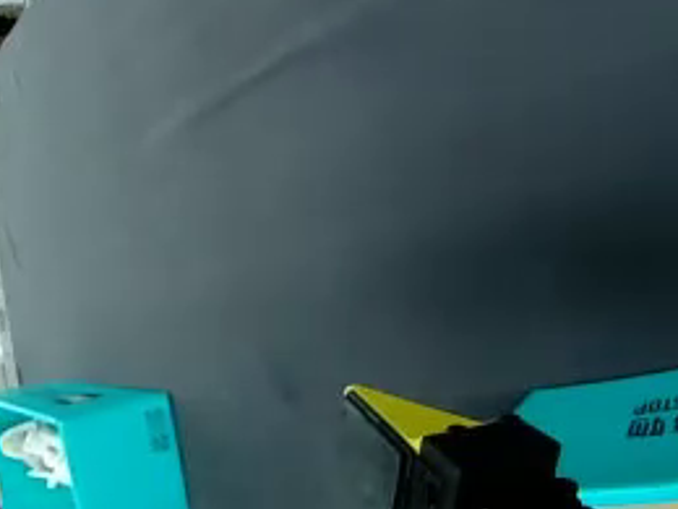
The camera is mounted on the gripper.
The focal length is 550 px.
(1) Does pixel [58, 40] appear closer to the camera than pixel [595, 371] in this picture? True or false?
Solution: false
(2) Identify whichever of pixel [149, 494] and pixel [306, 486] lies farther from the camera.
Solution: pixel [149, 494]
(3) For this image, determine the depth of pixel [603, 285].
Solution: 312 mm
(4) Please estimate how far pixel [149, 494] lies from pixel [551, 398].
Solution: 456 mm
